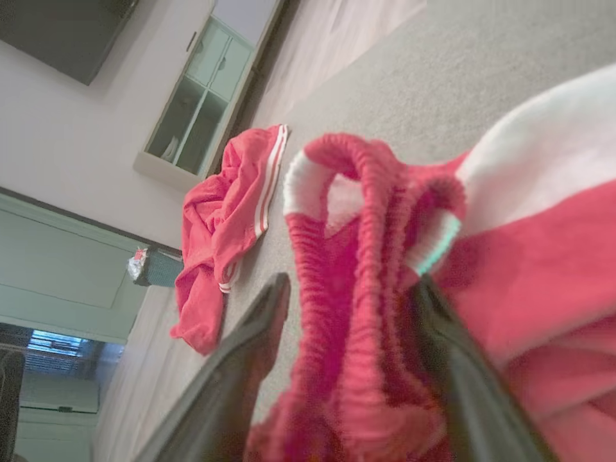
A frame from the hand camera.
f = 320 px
1. Tell me the distance from the viewpoint to the spot at column 271, row 209. Use millimeters.
317
2. the spot at column 196, row 280 vs the spot at column 541, row 71, which is further away
spot at column 196, row 280
3. distance from camera to the spot at column 182, row 329, in millimeters?
318
4. Estimate depth: the spot at column 219, row 325. Use millimeters.
315
5. How far back from the lens is the spot at column 230, row 312, in millimeters?
311
